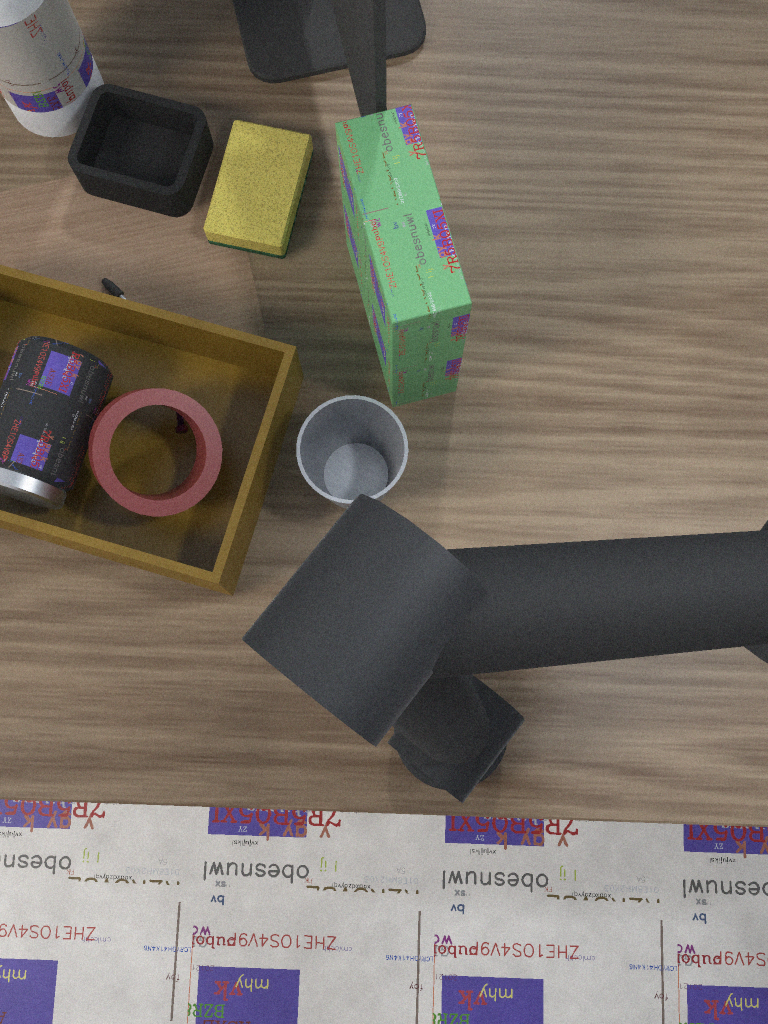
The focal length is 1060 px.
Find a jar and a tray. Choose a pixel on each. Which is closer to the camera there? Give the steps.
Jar: at (48, 418), depth ≈ 83.7 cm
Tray: at (141, 150), depth ≈ 96.7 cm
Compare the depths: 83.7 < 96.7
Closer to the camera: jar
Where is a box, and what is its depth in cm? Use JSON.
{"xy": [402, 254], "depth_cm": 74.0}
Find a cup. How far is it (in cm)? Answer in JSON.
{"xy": [352, 449], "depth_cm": 90.8}
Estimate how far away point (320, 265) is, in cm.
94.7
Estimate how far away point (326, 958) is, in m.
1.448
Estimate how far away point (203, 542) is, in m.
0.893
